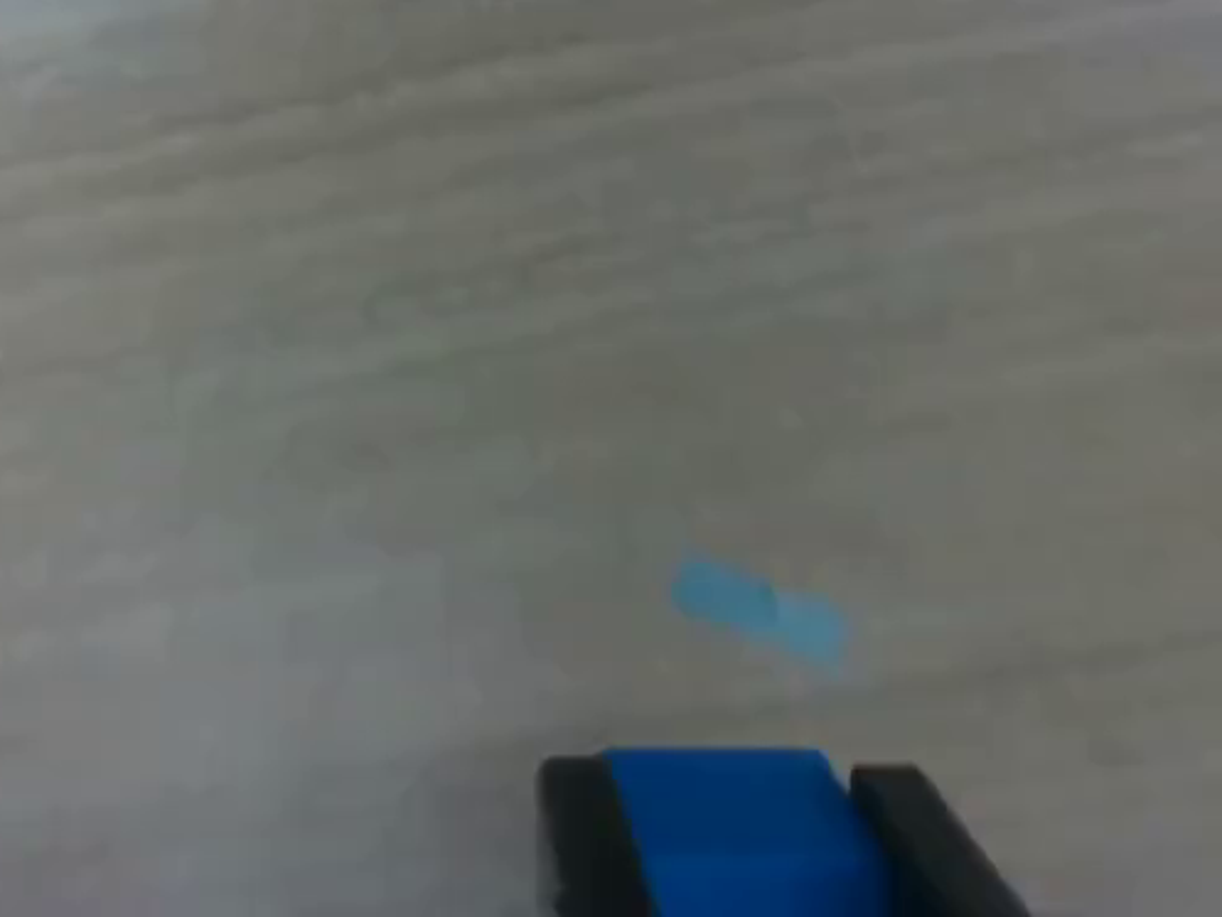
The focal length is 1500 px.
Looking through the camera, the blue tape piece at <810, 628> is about one hundred ninety-six millimetres away.
